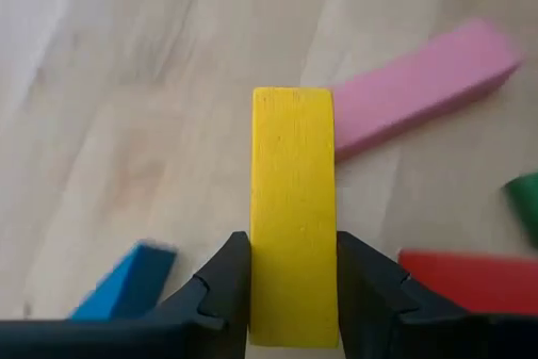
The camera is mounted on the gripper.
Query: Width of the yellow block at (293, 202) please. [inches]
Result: 0.9 inches
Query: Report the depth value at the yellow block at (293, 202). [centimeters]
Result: 9.8 centimeters
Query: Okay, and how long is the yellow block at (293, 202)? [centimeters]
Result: 7.4 centimeters
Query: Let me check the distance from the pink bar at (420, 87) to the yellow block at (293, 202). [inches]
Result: 2.7 inches
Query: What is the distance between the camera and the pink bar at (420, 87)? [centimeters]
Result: 12.4 centimeters
